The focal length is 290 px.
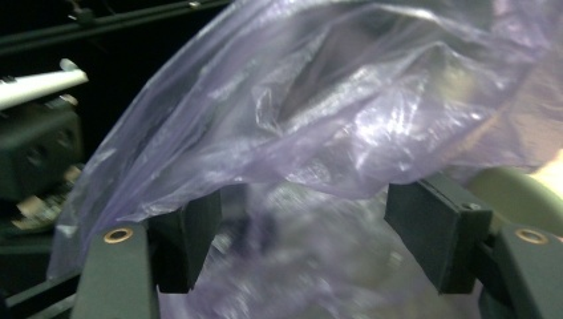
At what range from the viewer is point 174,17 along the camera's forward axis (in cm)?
106.5

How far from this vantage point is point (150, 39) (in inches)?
41.57

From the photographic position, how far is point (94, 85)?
1.02 metres

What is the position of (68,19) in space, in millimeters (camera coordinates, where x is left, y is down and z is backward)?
(654, -430, -881)

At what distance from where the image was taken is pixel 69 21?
88.5cm

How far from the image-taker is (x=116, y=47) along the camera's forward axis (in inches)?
39.61

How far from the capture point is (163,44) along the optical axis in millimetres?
1091

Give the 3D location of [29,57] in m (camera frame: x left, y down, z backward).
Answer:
(0.740, -0.299, -0.846)

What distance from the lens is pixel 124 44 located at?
1.01 metres

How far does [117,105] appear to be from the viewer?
109.0cm

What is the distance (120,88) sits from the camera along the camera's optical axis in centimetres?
106.9
